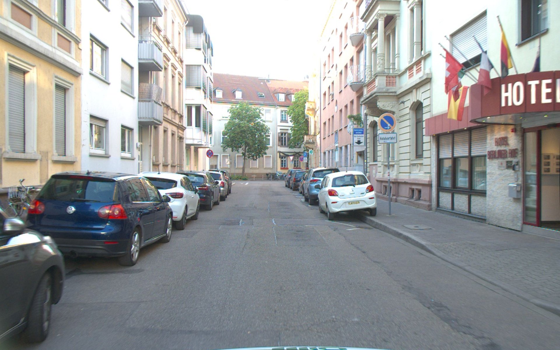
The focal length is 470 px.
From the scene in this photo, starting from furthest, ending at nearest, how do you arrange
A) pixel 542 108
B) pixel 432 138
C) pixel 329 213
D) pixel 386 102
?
pixel 386 102
pixel 432 138
pixel 329 213
pixel 542 108

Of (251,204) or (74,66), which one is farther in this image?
(251,204)

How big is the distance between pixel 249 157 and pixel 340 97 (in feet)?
129

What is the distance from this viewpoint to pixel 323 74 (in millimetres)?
46796

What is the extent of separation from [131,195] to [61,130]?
25.0ft

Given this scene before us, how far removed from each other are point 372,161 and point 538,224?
53.3 feet

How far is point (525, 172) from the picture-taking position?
10.9 m

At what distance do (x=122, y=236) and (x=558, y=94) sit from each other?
26.1ft

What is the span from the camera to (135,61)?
2194 centimetres

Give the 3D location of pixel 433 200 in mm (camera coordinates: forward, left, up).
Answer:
(16672, -5272, -968)

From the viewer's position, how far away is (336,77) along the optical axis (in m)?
38.0

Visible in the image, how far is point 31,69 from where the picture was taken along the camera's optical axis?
12.0m

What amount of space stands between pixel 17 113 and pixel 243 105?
62.7m

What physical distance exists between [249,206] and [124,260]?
13145 mm

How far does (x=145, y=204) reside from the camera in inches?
332

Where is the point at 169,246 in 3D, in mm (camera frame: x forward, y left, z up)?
(9899, 2418, -1497)

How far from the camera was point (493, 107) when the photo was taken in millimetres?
9349

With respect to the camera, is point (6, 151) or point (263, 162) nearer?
point (6, 151)

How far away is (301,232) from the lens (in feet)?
40.2

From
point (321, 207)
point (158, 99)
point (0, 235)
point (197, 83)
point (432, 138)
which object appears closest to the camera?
point (0, 235)

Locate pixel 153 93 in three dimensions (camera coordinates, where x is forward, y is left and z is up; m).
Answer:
(22.80, 6.35, 3.65)

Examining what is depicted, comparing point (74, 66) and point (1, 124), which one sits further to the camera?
point (74, 66)

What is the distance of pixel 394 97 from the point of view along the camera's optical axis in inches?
811
